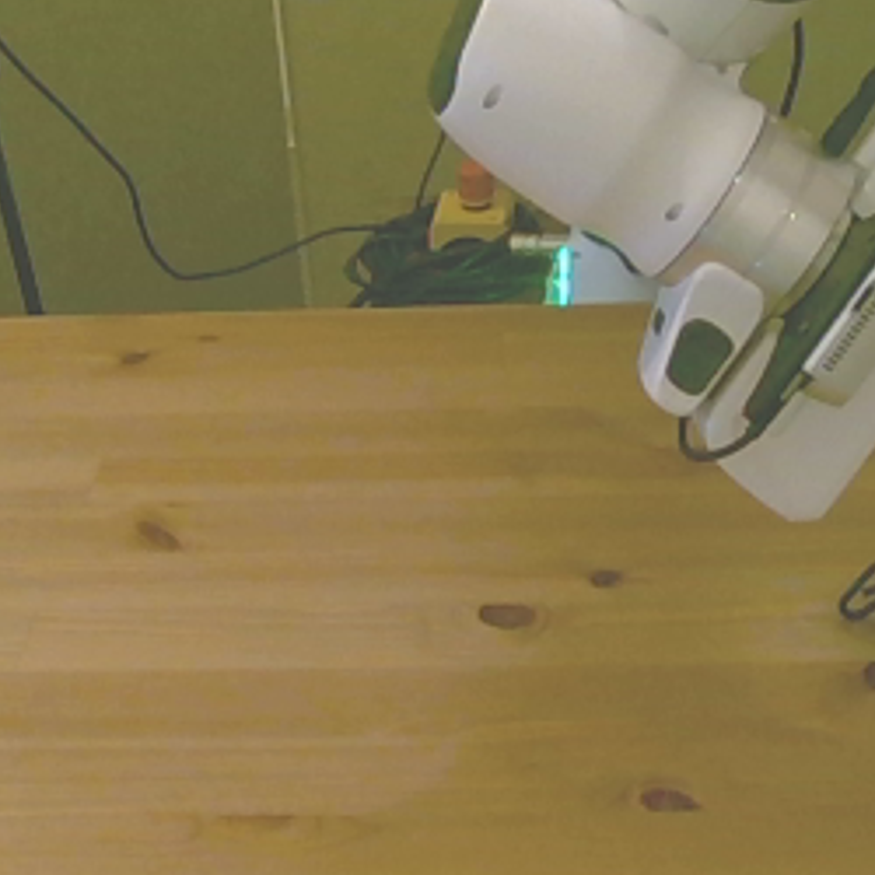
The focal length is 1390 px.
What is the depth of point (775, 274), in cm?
56.1
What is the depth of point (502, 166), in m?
0.57
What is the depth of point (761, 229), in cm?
55.4
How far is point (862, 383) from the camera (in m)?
0.59
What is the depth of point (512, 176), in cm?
57.4
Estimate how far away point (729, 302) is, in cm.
56.8
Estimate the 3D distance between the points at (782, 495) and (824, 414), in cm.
4.0
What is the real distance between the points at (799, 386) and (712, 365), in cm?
4.6
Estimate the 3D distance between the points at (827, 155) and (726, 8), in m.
0.07
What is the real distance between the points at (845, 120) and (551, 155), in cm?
12.9
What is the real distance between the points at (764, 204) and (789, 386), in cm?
8.7
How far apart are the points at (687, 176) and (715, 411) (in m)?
0.10
